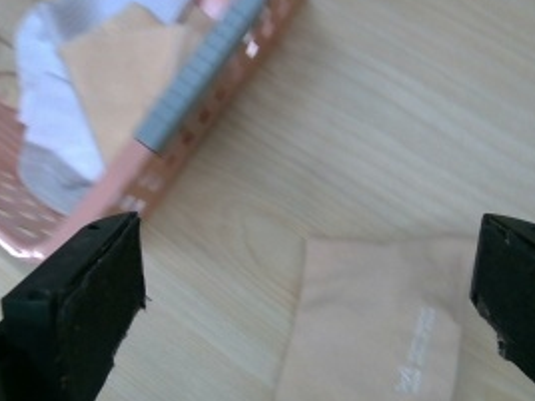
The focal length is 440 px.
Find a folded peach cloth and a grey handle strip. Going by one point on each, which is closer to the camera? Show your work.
Folded peach cloth: pixel (376, 338), depth ≈ 23.1 cm
Grey handle strip: pixel (202, 68), depth ≈ 17.2 cm
Compare the depths: 17.2 < 23.1
Answer: grey handle strip
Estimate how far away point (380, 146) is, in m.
0.25
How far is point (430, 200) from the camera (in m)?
0.24
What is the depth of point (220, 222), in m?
0.25
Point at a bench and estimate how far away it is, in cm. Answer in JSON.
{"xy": [496, 90], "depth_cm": 24.4}
